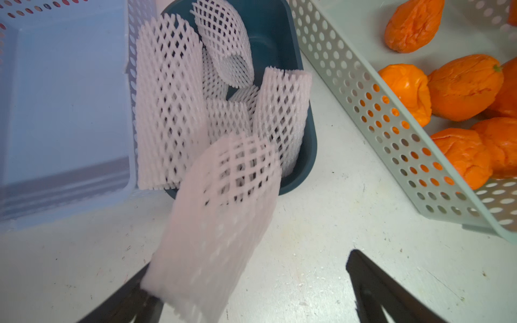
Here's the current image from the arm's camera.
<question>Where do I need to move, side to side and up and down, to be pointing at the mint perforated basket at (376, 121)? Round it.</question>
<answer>5 inches to the right, 1 inch up</answer>
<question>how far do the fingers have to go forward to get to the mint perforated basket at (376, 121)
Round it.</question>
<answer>6 inches</answer>
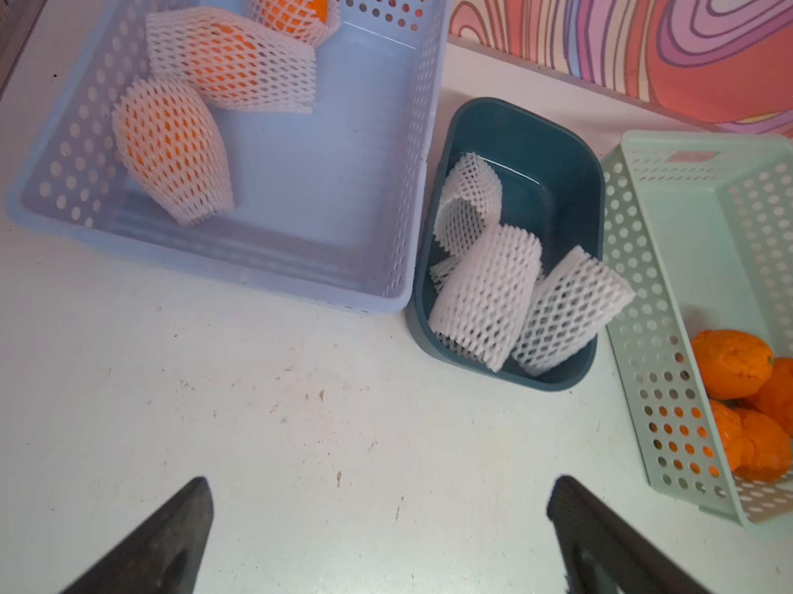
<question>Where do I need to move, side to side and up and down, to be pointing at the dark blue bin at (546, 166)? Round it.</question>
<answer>7 inches to the right, 2 inches up</answer>
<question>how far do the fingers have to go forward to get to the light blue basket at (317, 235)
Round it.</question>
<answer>10 inches</answer>
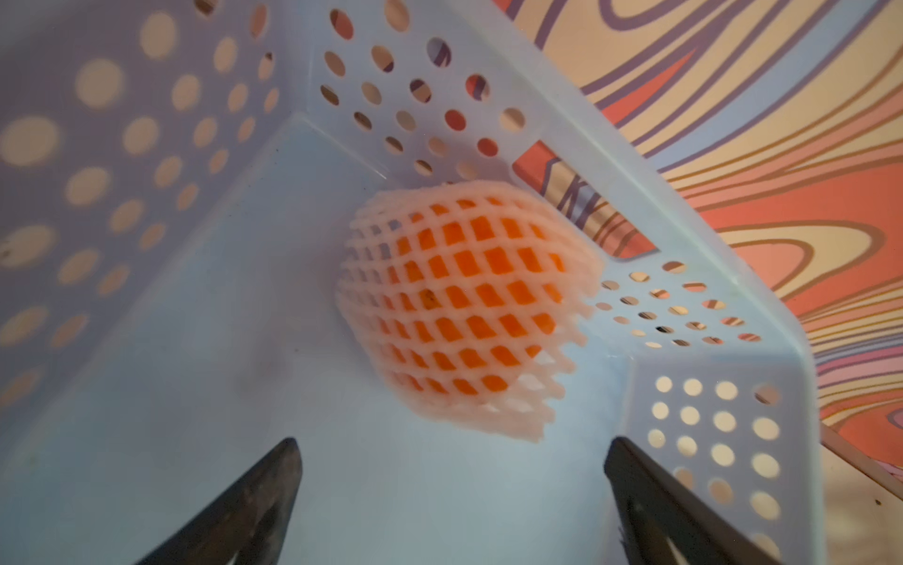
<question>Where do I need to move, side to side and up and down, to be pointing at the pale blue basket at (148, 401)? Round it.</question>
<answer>4 inches to the left, 0 inches up</answer>
